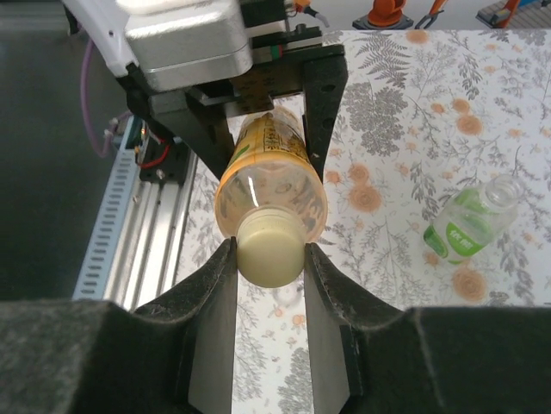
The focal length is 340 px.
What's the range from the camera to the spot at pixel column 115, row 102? Depth: 59.7cm.
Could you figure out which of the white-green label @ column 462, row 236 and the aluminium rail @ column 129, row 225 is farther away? the aluminium rail
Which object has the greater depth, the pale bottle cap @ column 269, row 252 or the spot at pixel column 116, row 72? The spot at pixel column 116, row 72 is further.
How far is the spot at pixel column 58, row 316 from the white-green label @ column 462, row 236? approx 39.9cm
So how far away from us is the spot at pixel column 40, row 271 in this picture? It's about 46.2cm away.
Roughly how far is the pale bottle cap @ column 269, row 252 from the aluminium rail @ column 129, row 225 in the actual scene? Somewhere around 40.9cm.
